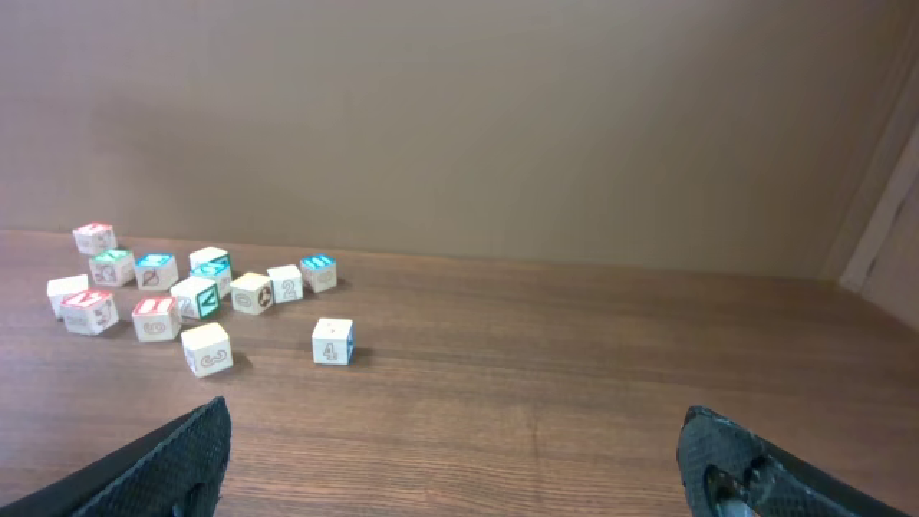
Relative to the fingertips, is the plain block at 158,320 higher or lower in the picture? In the picture, the plain block at 158,320 appears higher than the fingertips.
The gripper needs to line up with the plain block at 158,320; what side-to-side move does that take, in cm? Something like 26.9 cm to the left.
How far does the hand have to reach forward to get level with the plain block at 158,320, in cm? About 28.1 cm.
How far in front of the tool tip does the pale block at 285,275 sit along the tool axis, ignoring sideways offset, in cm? Around 37.1 cm to go.
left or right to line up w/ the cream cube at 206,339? Looks like left.
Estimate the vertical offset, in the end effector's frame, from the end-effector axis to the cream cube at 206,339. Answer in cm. The gripper should go 15.0 cm down.
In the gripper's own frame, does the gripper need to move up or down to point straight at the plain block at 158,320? Shift down.
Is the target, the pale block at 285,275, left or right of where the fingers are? Left, as far as I can tell.
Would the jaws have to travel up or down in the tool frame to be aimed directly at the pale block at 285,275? Shift down.
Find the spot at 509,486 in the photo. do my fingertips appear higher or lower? In the photo, the fingertips appear higher than the spot at 509,486.
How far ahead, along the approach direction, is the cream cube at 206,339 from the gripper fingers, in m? 0.247 m in the pointing direction.
